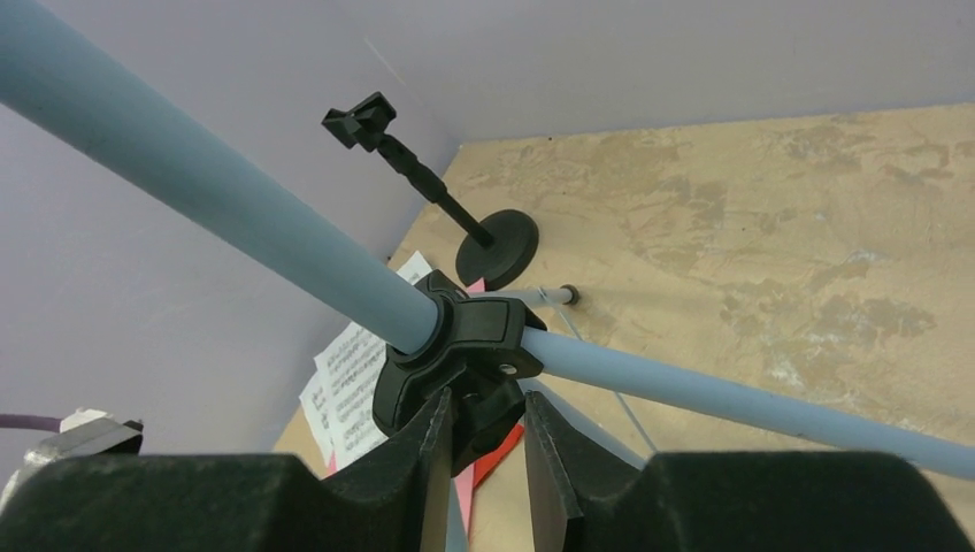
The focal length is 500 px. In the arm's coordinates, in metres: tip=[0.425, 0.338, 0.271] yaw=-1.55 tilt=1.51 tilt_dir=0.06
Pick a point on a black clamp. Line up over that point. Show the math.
Black clamp: pixel (460, 334)
Spot straight below the gripper: (489, 405)
Gap right in the picture ≈ -0.001 m
Gap up in the picture ≈ 0.018 m
Picture right, in the arm's axes = (cos(yaw), sin(yaw)) = (cos(-1.55), sin(-1.55)) = (0.021, -1.000)
Picture up, in the arm's axes = (-sin(yaw), cos(yaw)) = (1.000, 0.021)
Move = gap right × picture right + gap up × picture up = -0.001 × (0.021, -1.000) + 0.018 × (1.000, 0.021) = (0.018, 0.001) m
Goal = tip + move = (0.425, 0.338) + (0.018, 0.001) = (0.443, 0.339) m
Length of the move = √(0.018² + 0.001²) = 0.018 m
Lined up before the move (within 0.02 m)? 0.018 < 0.02, so yes
